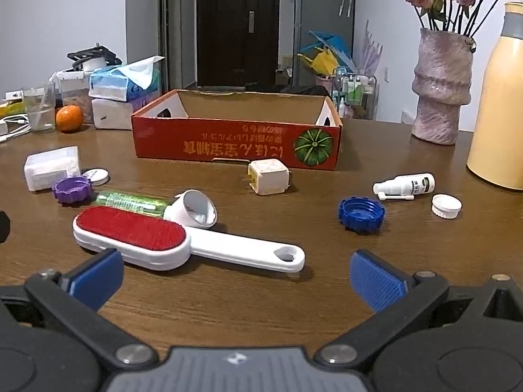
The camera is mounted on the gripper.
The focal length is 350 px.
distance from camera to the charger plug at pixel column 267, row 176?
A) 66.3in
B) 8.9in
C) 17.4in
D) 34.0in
C
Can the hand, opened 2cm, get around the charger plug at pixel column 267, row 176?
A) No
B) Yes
A
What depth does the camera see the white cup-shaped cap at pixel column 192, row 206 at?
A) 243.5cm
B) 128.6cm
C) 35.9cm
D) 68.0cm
C
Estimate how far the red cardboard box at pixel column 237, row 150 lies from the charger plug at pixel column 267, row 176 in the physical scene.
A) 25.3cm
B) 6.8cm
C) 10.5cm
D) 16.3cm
C
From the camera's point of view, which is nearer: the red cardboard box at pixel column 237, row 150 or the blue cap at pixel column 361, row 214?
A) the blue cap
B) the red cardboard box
A
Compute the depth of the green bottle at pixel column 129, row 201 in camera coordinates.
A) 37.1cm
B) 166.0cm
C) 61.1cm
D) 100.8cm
A
